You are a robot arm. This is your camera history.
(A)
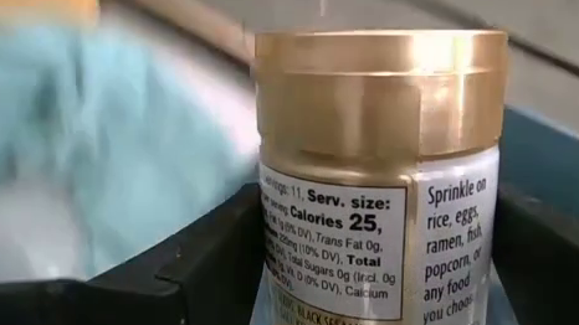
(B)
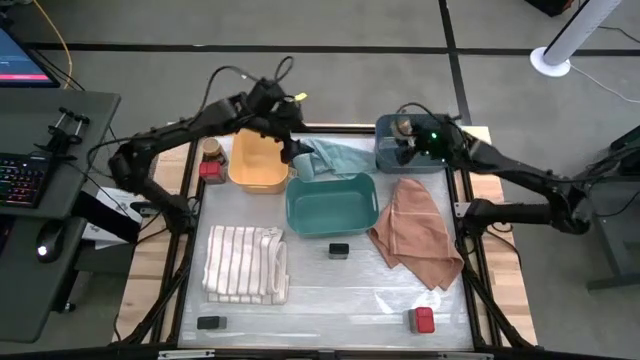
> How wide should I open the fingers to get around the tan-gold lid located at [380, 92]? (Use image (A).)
2.4 centimetres.
